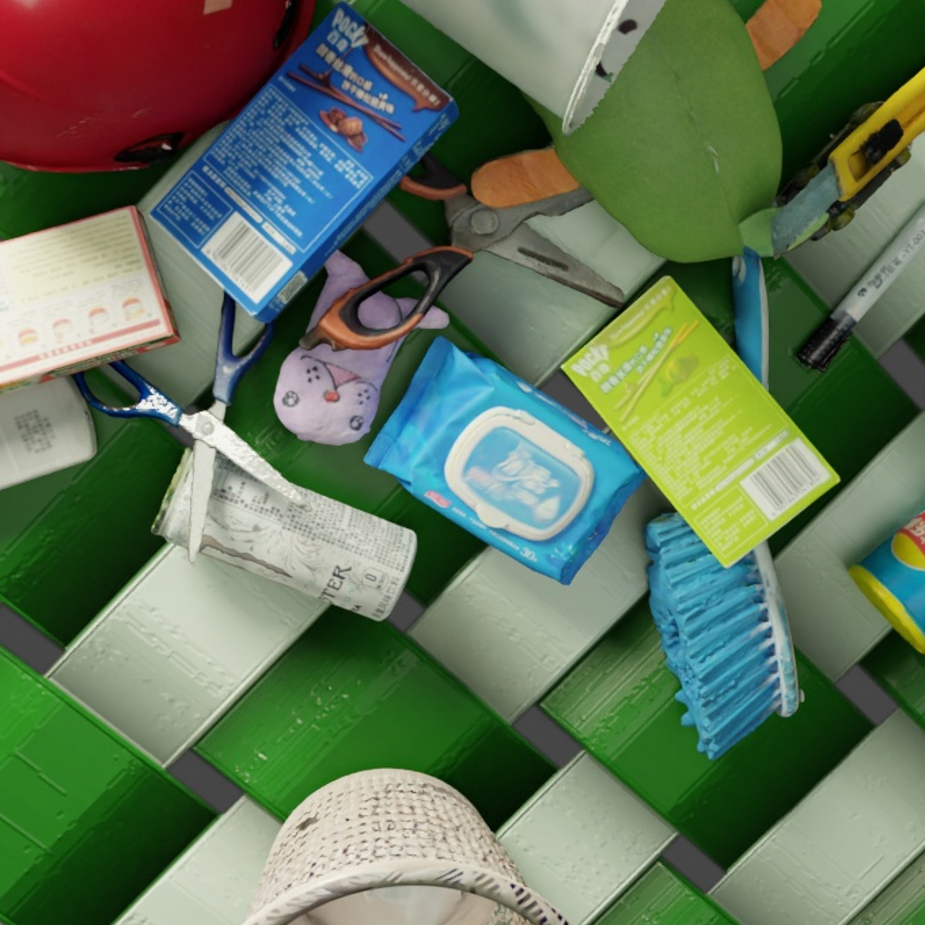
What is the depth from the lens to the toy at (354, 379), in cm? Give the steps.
Opposite edges: (388, 294), (303, 441)
Real size across the line of sight ≈ 9.8 cm
Apparent size = √((388 - 303)² + (441 - 294)²) = 170 px
Focal length ≈ 1250 px
Depth = focal length · real size / apparent size = 1250 · 9.8 / 170 = 72.1 cm
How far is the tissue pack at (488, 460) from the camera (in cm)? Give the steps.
Opposite edges: (401, 397), (610, 530)
Real size across the line of sight ≈ 14.8 cm
Apparent size = √((610 - 401)² + (530 - 397)²) = 248 px
Depth = focal length · real size / apparent size = 1250 · 14.8 / 248 = 74.6 cm
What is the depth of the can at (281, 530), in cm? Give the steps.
Opposite edges: (168, 488), (406, 581)
Real size across the line of sight ≈ 15.0 cm
Apparent size = √((406 - 168)² + (581 - 488)²) = 256 px
Depth = focal length · real size / apparent size = 1250 · 15.0 / 256 = 73.2 cm
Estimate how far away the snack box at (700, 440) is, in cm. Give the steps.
Opposite edges: (615, 317), (788, 523)
Real size across the line of sight ≈ 15.8 cm
Apparent size = √((788 - 615)² + (523 - 317)²) = 269 px
Depth = focal length · real size / apparent size = 1250 · 15.8 / 269 = 73.4 cm
